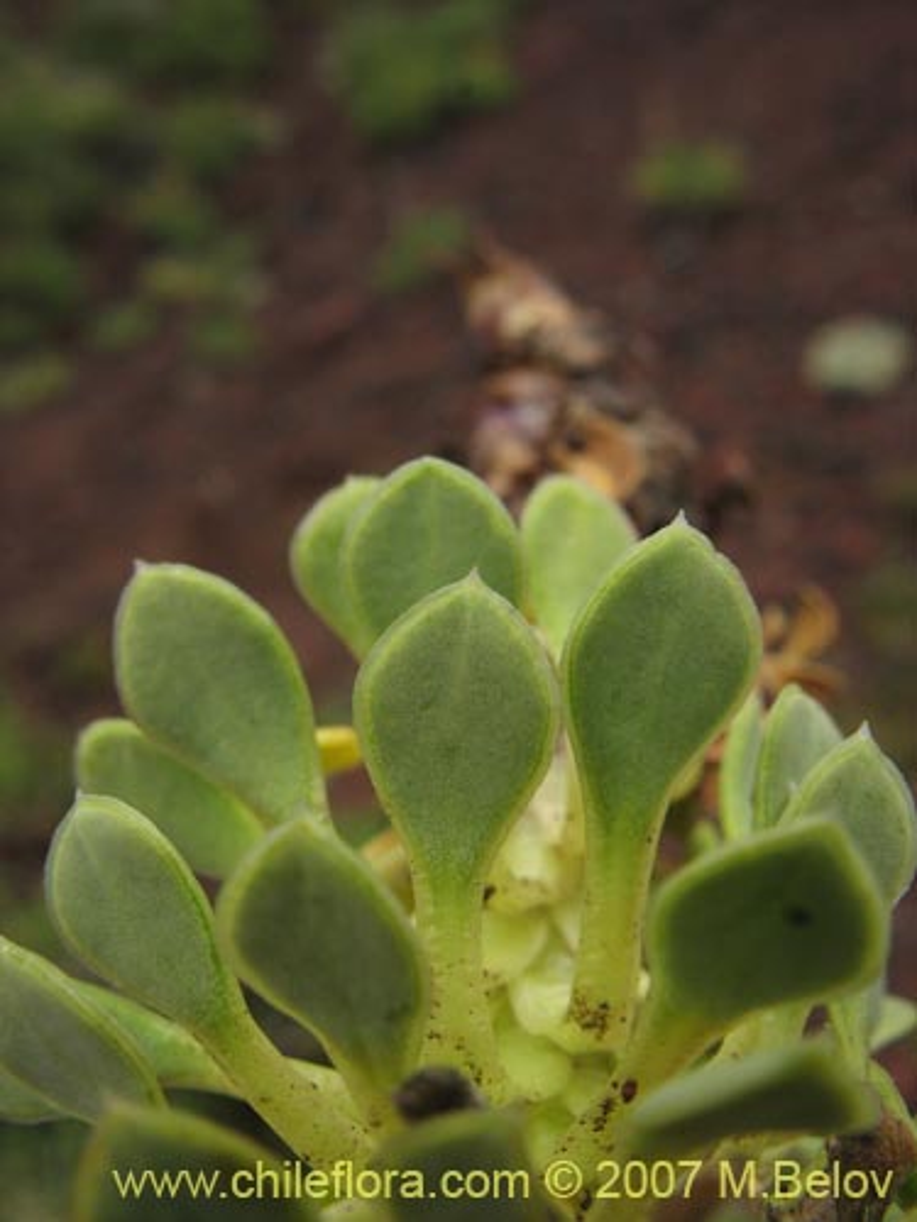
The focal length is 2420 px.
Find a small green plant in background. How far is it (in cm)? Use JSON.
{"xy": [690, 179], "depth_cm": 50.6}
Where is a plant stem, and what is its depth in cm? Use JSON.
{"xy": [612, 929], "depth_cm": 12.7}
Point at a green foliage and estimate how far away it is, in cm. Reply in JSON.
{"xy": [321, 949], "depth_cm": 10.7}
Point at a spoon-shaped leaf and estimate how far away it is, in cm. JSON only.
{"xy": [644, 736], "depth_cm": 12.4}
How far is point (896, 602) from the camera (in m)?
0.34
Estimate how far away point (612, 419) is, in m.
0.18
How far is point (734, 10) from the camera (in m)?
0.61
